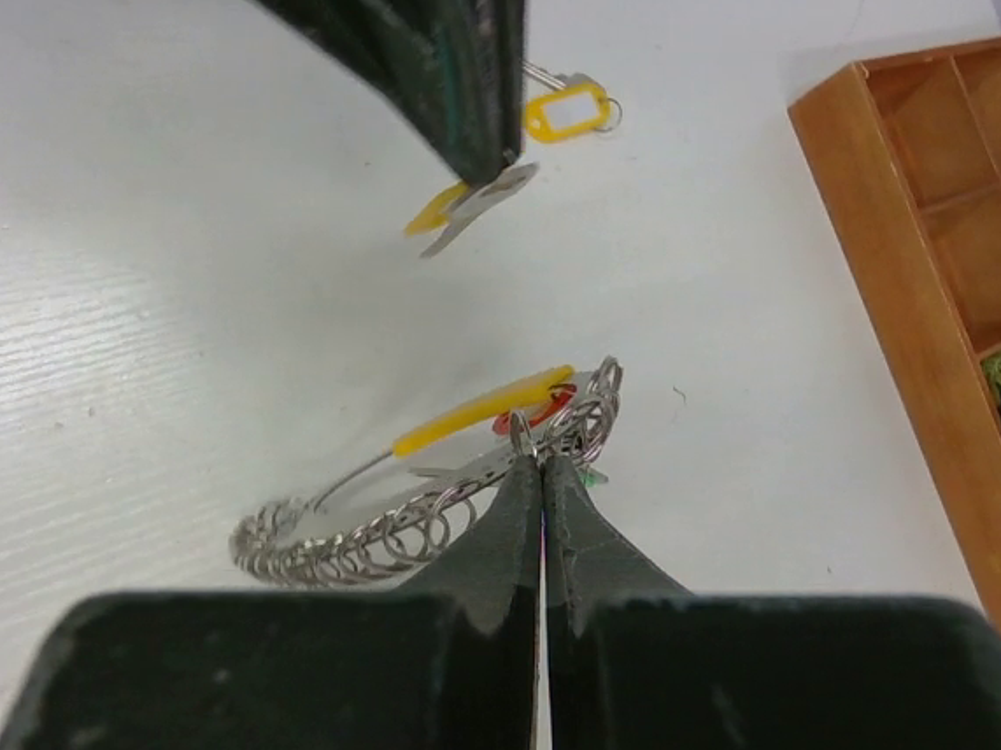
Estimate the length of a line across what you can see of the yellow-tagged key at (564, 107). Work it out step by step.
Physical size ≈ 2.4 cm
Edge pixels: (559, 91), (574, 136)
Size in pixels = √((574 - 559)² + (136 - 91)²) = 47 px
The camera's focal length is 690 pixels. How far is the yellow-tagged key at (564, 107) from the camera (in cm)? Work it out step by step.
Distance = focal length × physical size / size in pixels = 690 × 2.4 / 47 = 35.2 cm
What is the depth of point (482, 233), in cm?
30.5
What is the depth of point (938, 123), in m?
0.409
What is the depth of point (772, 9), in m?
0.407
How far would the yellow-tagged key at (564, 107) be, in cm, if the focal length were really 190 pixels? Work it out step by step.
Distance = focal length × physical size / size in pixels = 190 × 2.4 / 47 = 9.7 cm
